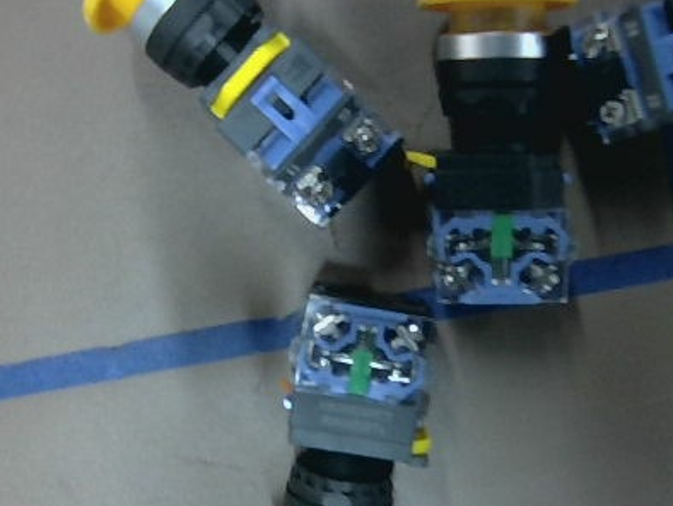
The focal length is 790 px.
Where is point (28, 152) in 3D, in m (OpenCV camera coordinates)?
(-0.085, -0.027, 0.224)

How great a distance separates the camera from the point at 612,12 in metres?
0.18

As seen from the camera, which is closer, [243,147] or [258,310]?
[243,147]

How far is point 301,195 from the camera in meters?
0.19

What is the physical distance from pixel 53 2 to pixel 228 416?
0.12m

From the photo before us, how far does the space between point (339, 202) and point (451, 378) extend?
6.9 cm

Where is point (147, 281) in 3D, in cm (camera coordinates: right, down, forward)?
(-5.3, 0.8, 22.7)

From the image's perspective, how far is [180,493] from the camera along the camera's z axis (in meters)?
0.23

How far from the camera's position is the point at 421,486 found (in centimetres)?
23.2

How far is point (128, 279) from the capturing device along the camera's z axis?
22.7 centimetres

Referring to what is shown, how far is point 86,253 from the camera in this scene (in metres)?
0.23

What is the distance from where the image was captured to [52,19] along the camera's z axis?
0.22m

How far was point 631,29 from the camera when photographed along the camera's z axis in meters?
0.18

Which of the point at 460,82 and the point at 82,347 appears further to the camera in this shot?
the point at 82,347

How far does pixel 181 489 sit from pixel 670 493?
0.474 ft

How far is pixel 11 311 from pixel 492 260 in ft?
0.45

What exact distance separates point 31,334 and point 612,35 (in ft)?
0.57

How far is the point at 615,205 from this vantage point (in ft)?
0.72

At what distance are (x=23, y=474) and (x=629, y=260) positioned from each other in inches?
7.33

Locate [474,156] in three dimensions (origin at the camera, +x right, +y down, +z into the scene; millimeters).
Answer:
(33, -23, 192)
